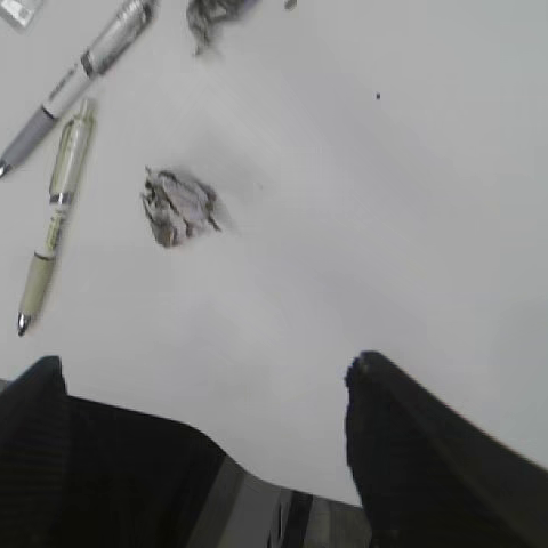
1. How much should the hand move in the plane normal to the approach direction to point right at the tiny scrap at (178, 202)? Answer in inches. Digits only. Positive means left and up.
(0.4, -0.9)
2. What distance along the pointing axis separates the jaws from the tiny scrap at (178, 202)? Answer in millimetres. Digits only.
175
